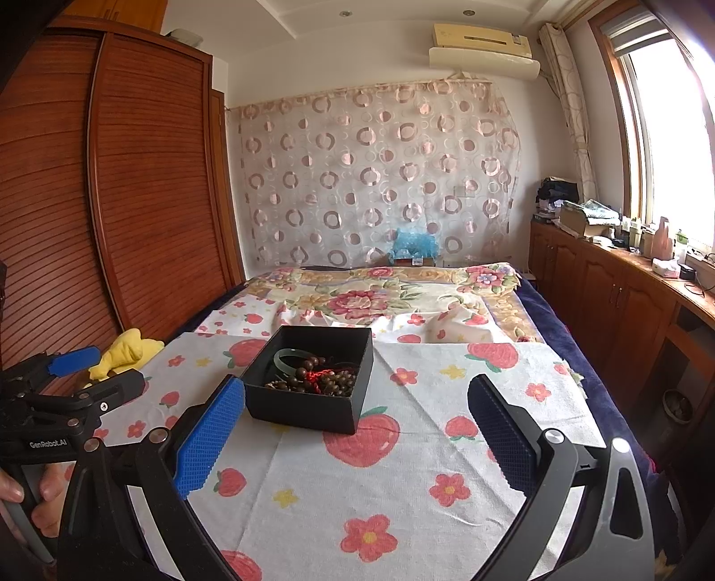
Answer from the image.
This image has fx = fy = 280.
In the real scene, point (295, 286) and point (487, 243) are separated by 150 cm, point to point.
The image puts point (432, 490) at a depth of 19 cm.
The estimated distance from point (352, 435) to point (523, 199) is 222 cm.
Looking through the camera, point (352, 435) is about 26 cm away.
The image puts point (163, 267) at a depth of 93 cm.
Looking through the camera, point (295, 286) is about 140 cm away.
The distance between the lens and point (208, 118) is 104 cm.
